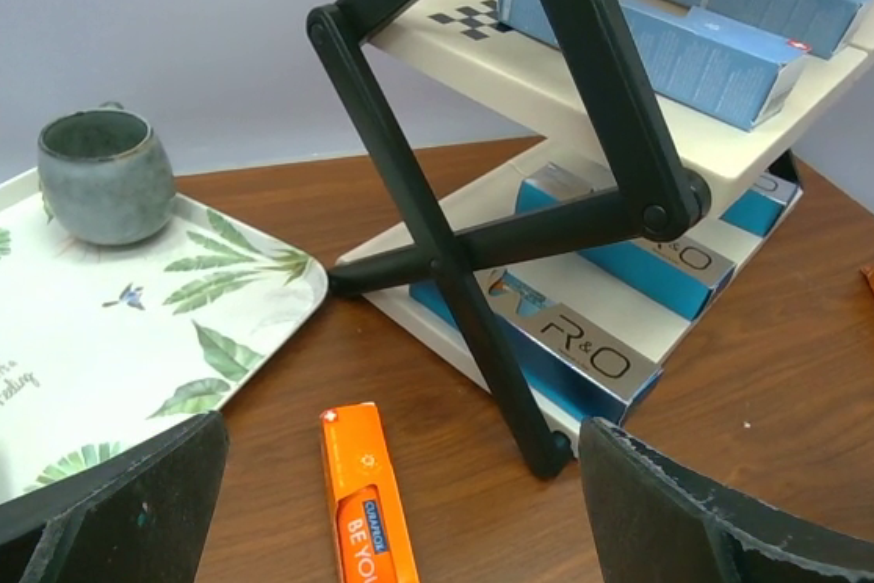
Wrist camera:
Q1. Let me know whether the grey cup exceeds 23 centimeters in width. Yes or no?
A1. No

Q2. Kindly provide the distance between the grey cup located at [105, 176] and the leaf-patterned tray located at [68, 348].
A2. About 12.8 centimeters

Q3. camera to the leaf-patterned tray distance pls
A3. About 42.8 centimeters

